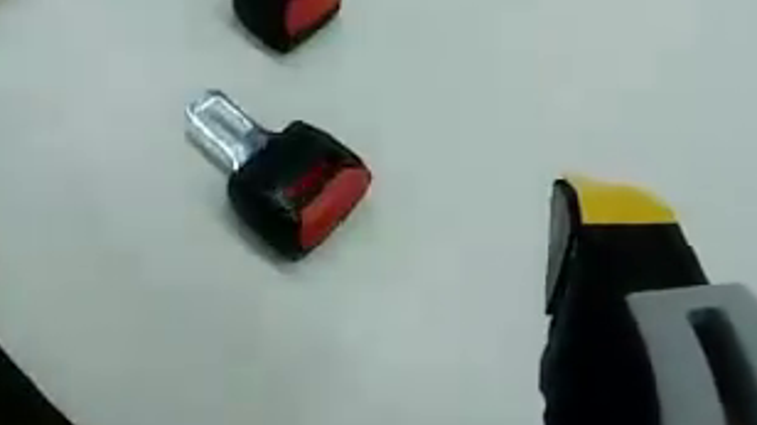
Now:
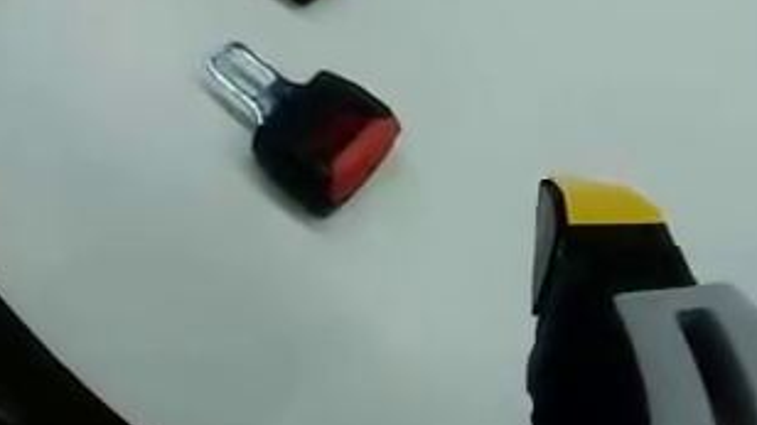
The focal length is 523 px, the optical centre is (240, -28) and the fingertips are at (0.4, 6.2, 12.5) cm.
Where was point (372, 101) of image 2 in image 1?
[342, 151]
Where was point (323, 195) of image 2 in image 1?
[294, 241]
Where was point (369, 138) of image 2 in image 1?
[339, 187]
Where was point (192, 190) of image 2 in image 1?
[171, 234]
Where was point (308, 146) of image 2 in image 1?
[281, 194]
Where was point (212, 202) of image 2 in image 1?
[189, 247]
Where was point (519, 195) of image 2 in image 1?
[493, 235]
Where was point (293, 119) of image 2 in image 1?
[267, 166]
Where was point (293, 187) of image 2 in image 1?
[267, 233]
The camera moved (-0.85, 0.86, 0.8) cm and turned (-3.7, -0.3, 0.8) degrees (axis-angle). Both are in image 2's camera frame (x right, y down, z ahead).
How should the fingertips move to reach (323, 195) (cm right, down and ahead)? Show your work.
Same point in image 1: (294, 241)
Lens distortion: noticeable, but triangulation still works here
Without the rotation = (294, 241) rotated by (3.7, 0.3, -0.8) degrees = (299, 199)
Shift in x = 299 − 323 = -24 px
Pixels from centre = 299 − 240 = 59 px
Depth = (focal length × move right − pixels from centre × move ahead) / shift = (523 × (-0.85) − 59 × 0.8) / (-24) = (-444.55 − 47.2) / (-24) = -491.75 / (-24) = 20.5 cm
Right of the camera ≈ 3.5 cm
Down from the camera ≈ 9.4 cm
Offset = (right, down, depth) − fingertips = (3.5, 9.4, 20.5) − (0.4, 6.2, 12.5) = (3.1, 3.2, 8.0) cm
Between the fingers? no
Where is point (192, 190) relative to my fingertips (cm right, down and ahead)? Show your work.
Same point in image 1: (171, 234)
Lens distortion: too large to triangulate
Estimated depth ≈ 21.0 cm
Right of the camera ≈ -2.0 cm
Down from the camera ≈ 9.3 cm
Offset = (right, down, depth) − fingertips = (-2.0, 9.3, 21.0) − (0.4, 6.2, 12.5) = (-2.4, 3.1, 8.5) cm
Between the fingers? no
